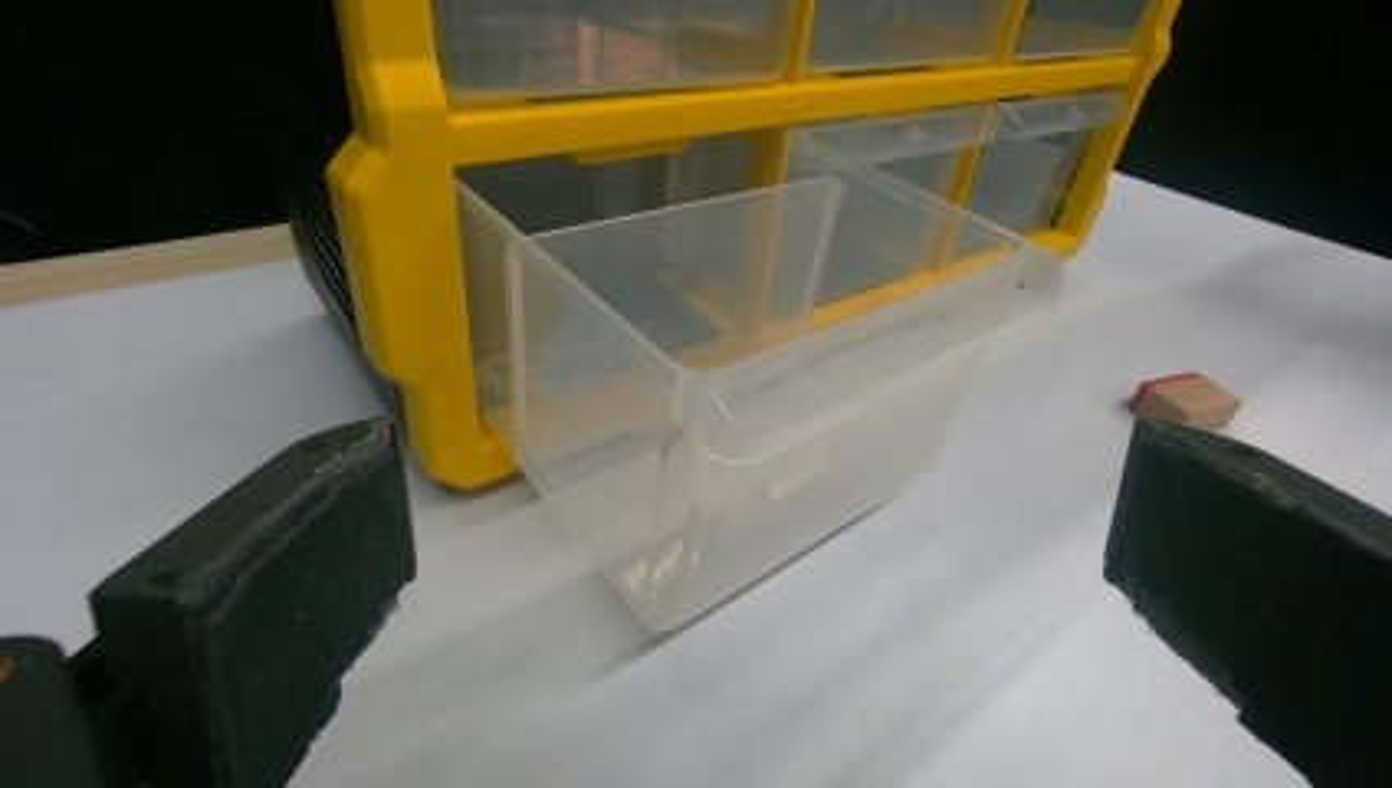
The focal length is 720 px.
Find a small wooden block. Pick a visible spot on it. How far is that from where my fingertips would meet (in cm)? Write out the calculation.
Where the fingertips would meet: at (756, 441), depth ~ 11.4 cm
Small wooden block: at (1186, 402), depth ~ 29.8 cm
Ahead = object depth - fingertip depth = 29.8 - 11.4 = 18.4 cm
Right of the fingertips ~ 19.7 cm
Down from the fingertips ~ -0.4 cm
Distance = sqrt(ahead**2 + right**2 + down**2) = sqrt(18.4**2 + 19.7**2 + (-0.4)**2) = 27.0 cm
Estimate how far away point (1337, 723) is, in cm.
6.3
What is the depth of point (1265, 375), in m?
0.353
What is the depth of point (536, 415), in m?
0.187
